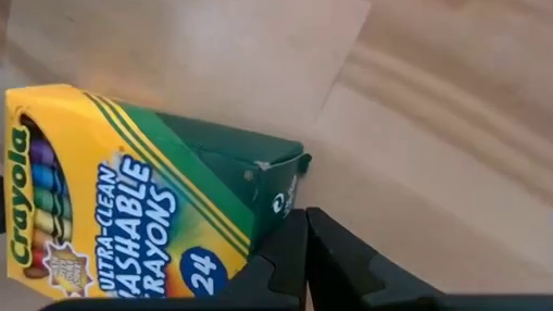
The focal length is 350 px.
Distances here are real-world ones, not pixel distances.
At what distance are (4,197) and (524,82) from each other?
0.171m

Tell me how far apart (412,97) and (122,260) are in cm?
9.7

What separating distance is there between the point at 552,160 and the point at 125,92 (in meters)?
0.131

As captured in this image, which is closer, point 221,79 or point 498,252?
point 498,252

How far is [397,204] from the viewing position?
0.321 ft

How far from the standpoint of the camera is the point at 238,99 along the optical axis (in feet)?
0.366

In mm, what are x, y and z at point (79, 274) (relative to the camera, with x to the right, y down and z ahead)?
(-65, 40, 115)

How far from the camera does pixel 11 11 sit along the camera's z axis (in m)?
0.144

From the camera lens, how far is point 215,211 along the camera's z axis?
93 mm

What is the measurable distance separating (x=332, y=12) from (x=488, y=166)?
57 mm

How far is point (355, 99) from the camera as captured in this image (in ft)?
0.320

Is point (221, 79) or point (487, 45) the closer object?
point (487, 45)

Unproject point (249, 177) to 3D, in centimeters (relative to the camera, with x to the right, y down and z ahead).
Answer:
(-0.7, 0.6, 8.9)

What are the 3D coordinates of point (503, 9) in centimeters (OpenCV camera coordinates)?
(5.2, -3.4, 8.1)

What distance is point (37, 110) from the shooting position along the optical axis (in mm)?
110

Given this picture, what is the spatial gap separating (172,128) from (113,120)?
0.017 m

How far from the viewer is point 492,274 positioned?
9.1 cm

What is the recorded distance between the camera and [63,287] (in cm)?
11.6

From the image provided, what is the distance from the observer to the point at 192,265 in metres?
0.099

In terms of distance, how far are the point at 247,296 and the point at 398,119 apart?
6.2 cm
